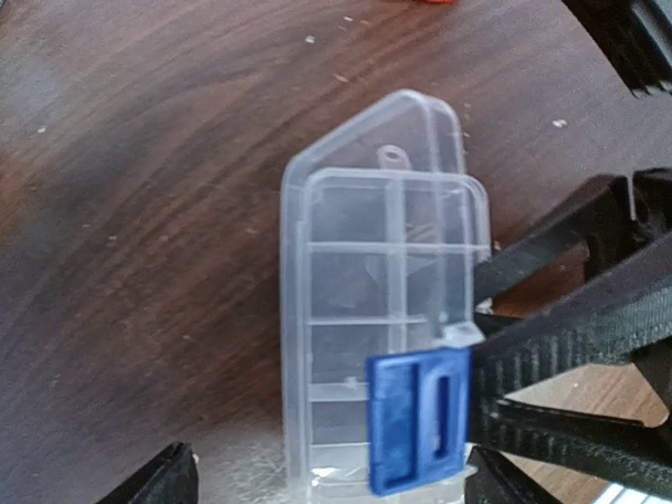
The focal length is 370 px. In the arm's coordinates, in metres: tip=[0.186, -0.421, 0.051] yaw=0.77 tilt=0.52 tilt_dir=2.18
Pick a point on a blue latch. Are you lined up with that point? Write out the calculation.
Blue latch: at (418, 406)
Spot straight below the gripper: (322, 426)
Offset right in the picture ≈ 0.014 m
Offset up in the picture ≈ 0.026 m
Picture right, in the arm's axes = (cos(yaw), sin(yaw)) = (cos(0.77), sin(0.77)) = (0.718, 0.696)
Picture up, in the arm's axes = (-sin(yaw), cos(yaw)) = (-0.696, 0.718)
Move = offset right · picture right + offset up · picture up = 0.014 · (0.718, 0.696) + 0.026 · (-0.696, 0.718) = (-0.008, 0.028) m
Goal = tip + move = (0.186, -0.421) + (-0.008, 0.028) = (0.178, -0.393) m
Length of the move = √((-0.008)² + 0.028²) = 0.029 m
Lined up (within 0.02 m)? 0.029 ≥ 0.02, so no
